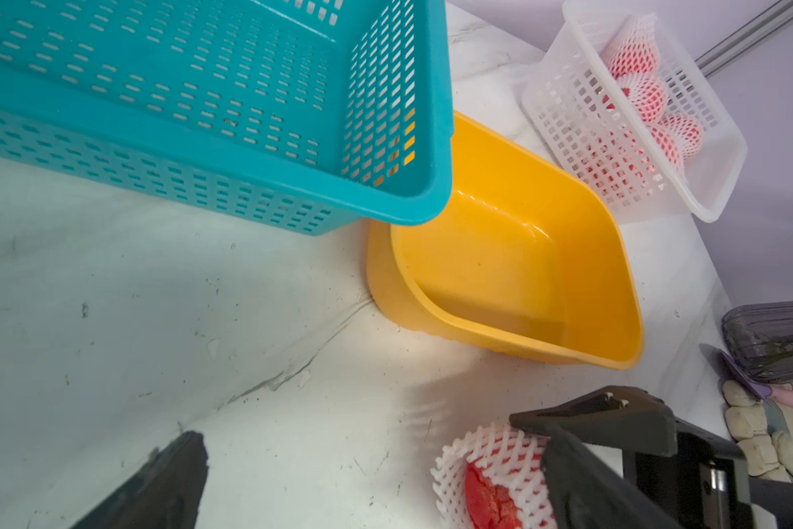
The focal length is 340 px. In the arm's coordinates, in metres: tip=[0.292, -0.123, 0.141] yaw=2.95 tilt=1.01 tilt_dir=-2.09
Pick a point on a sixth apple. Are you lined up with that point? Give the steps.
Sixth apple: at (492, 502)
Going straight down, the gripper lands at: (282, 446)
Offset right in the picture ≈ 0.101 m
Offset up in the picture ≈ -0.025 m
Picture right, in the arm's axes = (cos(yaw), sin(yaw)) = (cos(2.95), sin(2.95)) = (-0.982, 0.190)
Picture up, in the arm's axes = (-sin(yaw), cos(yaw)) = (-0.190, -0.982)
Move = offset right × picture right + offset up × picture up = 0.101 × (-0.982, 0.190) + (-0.025) × (-0.190, -0.982) = (-0.094, 0.044) m
Target = tip + move = (0.292, -0.123) + (-0.094, 0.044) = (0.198, -0.079) m
Distance to move = √((-0.094)² + 0.044²) = 0.104 m
Lined up (within 0.02 m)? 0.104 ≥ 0.02, so no
